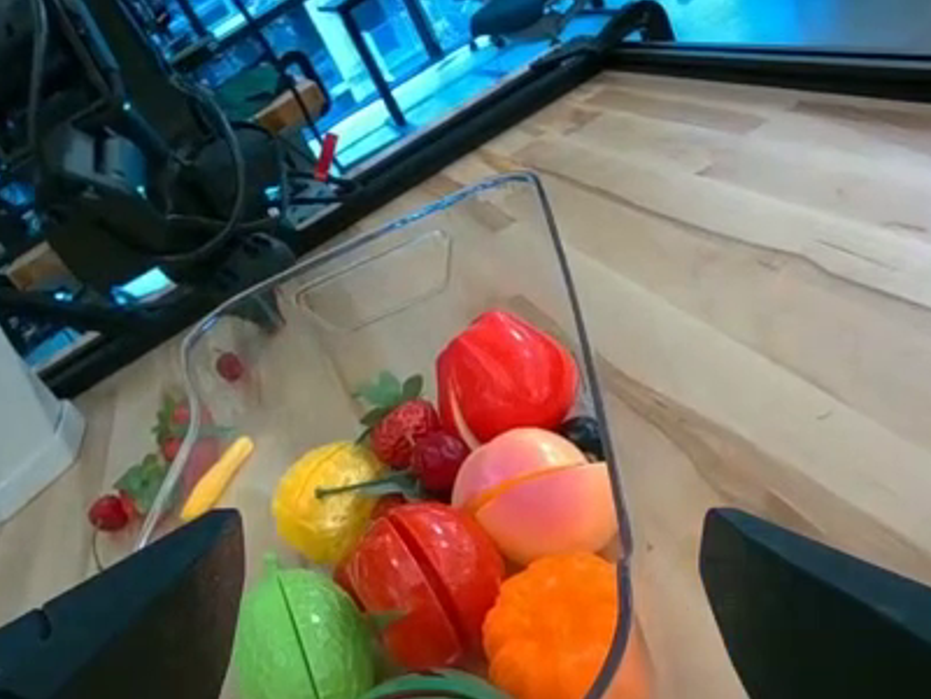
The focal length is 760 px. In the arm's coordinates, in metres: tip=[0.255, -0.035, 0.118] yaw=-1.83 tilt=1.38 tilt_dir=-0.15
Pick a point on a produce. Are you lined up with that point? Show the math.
Produce: at (303, 660)
Where the gripper would land if lowered straight down: below the picture
Gap right in the picture ≈ -0.098 m
Gap up in the picture ≈ 0.076 m
Picture right, in the arm's axes = (cos(yaw), sin(yaw)) = (cos(-1.83), sin(-1.83)) = (-0.256, -0.967)
Picture up, in the arm's axes = (-sin(yaw), cos(yaw)) = (0.967, -0.256)
Move = gap right × picture right + gap up × picture up = -0.098 × (-0.256, -0.967) + 0.076 × (0.967, -0.256) = (0.099, 0.075) m
Target = tip + move = (0.255, -0.035) + (0.099, 0.075) = (0.354, 0.040) m
Distance to move = √(0.099² + 0.075²) = 0.124 m
Lined up (within 0.02 m)? 0.124 ≥ 0.02, so no
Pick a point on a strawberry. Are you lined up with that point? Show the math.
Strawberry: at (438, 453)
Where the gripper would land if lowered straight down: below the picture
Gap right in the picture ≈ -0.049 m
Gap up in the picture ≈ 0.155 m
Picture right, in the arm's axes = (cos(yaw), sin(yaw)) = (cos(-1.83), sin(-1.83)) = (-0.256, -0.967)
Picture up, in the arm's axes = (-sin(yaw), cos(yaw)) = (0.967, -0.256)
Move = gap right × picture right + gap up × picture up = -0.049 × (-0.256, -0.967) + 0.155 × (0.967, -0.256) = (0.162, 0.008) m
Target = tip + move = (0.255, -0.035) + (0.162, 0.008) = (0.417, -0.027) m
Distance to move = √(0.162² + 0.008²) = 0.162 m
Lined up (within 0.02 m)? 0.162 ≥ 0.02, so no
